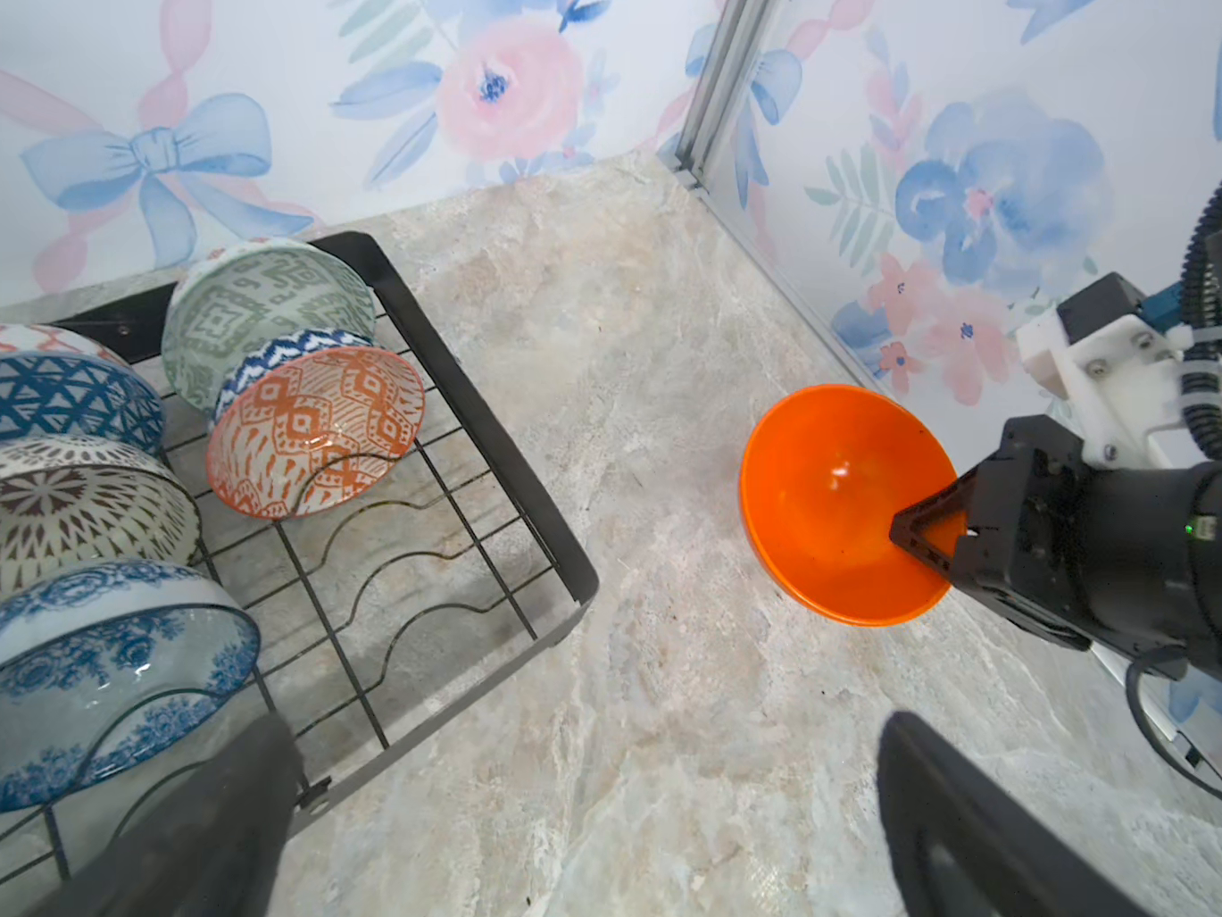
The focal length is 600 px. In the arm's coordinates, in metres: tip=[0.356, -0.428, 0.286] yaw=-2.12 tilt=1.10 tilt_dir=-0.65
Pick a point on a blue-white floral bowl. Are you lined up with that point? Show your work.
Blue-white floral bowl: at (116, 653)
Where the gripper would land if lowered vertically: (479, 834)
Error right in the picture ≈ -0.184 m
Error up in the picture ≈ 0.068 m
Picture right, in the arm's axes = (cos(yaw), sin(yaw)) = (cos(-2.12), sin(-2.12)) = (-0.522, -0.853)
Picture up, in the arm's axes = (-sin(yaw), cos(yaw)) = (0.853, -0.522)
Move = error right × picture right + error up × picture up = -0.184 × (-0.522, -0.853) + 0.068 × (0.853, -0.522) = (0.154, 0.121) m
Target = tip + move = (0.356, -0.428) + (0.154, 0.121) = (0.510, -0.307) m
Distance to move = √(0.154² + 0.121²) = 0.196 m
Lined up (within 0.02 m)? 0.196 ≥ 0.02, so no
